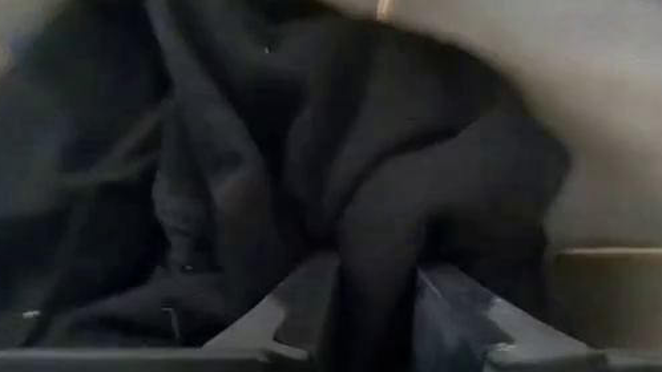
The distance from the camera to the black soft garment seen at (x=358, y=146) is 0.102 meters.
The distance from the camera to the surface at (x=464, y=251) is 0.100 meters.
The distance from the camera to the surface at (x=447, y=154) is 0.098 meters.
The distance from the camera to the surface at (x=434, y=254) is 0.096 meters.
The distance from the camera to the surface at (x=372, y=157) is 0.099 meters.
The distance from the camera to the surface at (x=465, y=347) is 0.066 meters.
